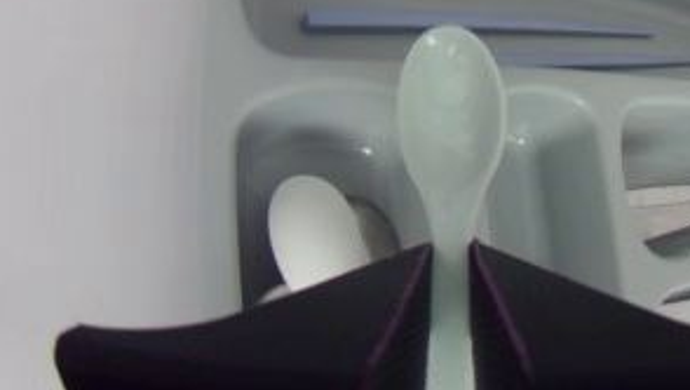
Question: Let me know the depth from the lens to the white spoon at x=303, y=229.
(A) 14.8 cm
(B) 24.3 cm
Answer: A

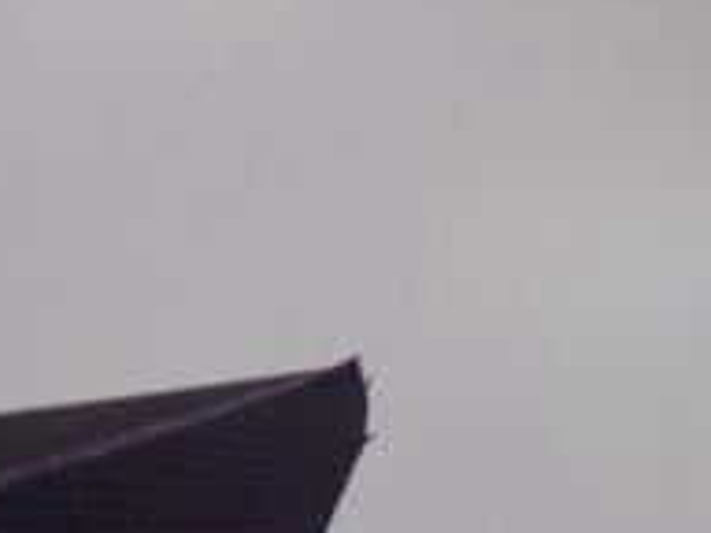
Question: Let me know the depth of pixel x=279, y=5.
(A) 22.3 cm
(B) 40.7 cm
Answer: B

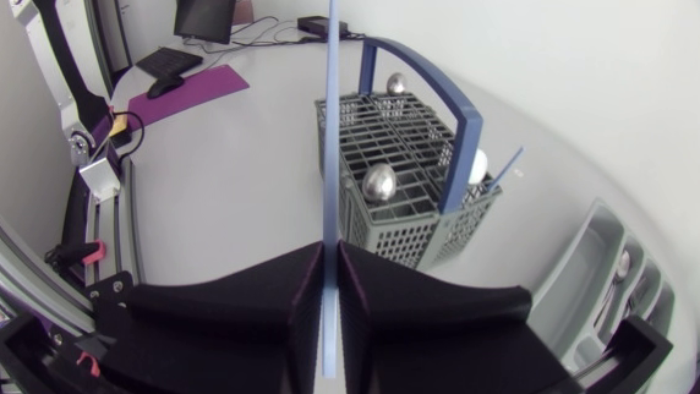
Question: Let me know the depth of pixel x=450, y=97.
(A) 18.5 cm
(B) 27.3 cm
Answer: A

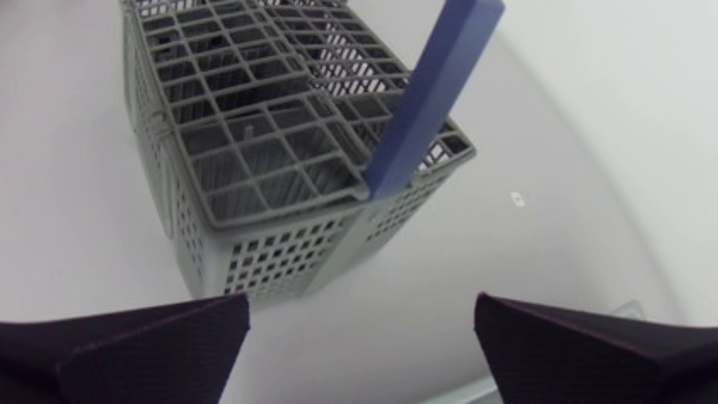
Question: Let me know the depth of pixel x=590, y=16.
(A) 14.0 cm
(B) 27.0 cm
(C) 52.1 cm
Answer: C

